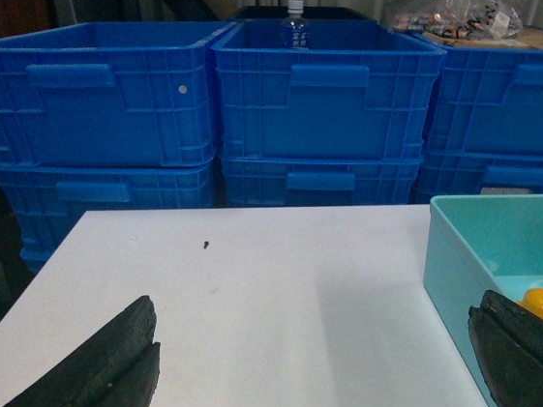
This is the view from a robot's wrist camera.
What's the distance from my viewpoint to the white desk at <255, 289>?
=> 42.8 cm
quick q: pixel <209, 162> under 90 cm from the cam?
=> Yep
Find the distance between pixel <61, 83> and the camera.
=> 50.0 cm
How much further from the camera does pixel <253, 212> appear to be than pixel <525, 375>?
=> 48.3 cm
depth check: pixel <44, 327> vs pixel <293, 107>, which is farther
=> Pixel <293, 107>
